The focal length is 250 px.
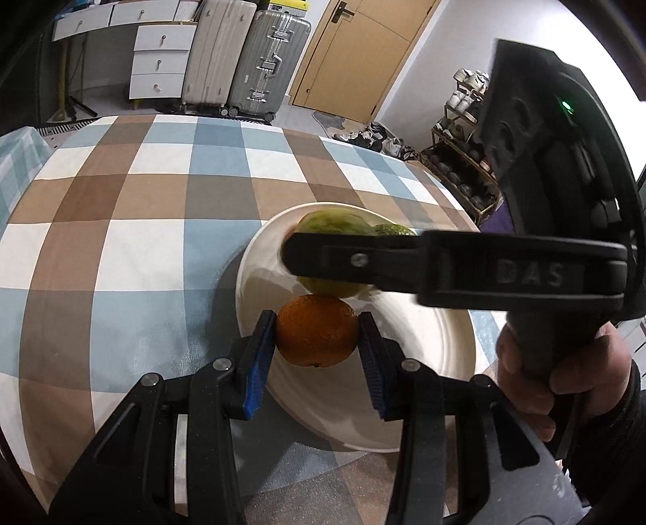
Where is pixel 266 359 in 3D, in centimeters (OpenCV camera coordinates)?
(-2.0, 4.3, 9.2)

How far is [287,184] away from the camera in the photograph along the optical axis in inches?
10.03

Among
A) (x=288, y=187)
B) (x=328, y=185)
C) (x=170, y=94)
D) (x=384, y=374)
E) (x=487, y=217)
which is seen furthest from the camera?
(x=487, y=217)

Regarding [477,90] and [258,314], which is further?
[477,90]

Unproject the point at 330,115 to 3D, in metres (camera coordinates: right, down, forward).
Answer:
(0.135, -1.358, 2.187)

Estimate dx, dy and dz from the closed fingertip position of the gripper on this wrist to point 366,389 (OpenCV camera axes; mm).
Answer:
(32, 52, 9)

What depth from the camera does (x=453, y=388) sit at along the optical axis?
64 mm

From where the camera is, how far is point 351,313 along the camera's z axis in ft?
0.369

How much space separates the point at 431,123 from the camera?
1.864 m

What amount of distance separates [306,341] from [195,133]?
0.946 feet

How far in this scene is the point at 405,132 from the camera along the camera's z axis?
7.055 ft

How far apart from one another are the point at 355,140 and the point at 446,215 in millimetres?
1347

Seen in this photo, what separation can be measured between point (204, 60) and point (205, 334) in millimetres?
1563

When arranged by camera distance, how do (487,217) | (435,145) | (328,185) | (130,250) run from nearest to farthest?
(130,250)
(328,185)
(487,217)
(435,145)

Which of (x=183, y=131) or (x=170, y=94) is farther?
(x=170, y=94)

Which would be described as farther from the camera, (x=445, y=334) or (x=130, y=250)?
(x=445, y=334)

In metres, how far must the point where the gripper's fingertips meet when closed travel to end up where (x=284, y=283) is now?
0.043

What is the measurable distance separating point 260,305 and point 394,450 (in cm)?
11.7

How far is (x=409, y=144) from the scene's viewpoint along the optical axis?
2117 mm

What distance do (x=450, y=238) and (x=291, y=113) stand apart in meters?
2.127

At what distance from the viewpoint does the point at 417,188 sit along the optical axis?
15.93 inches

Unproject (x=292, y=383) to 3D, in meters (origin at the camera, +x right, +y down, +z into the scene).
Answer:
(-0.013, 0.072, 0.123)

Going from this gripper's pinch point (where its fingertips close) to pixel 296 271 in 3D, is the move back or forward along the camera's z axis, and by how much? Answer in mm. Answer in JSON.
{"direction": "back", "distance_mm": 23}

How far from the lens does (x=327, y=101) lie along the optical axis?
2090 mm

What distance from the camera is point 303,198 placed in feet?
0.813

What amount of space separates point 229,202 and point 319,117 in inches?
85.95

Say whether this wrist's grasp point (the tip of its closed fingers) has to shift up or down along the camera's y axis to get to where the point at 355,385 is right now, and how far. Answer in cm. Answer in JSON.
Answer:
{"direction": "down", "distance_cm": 4.8}
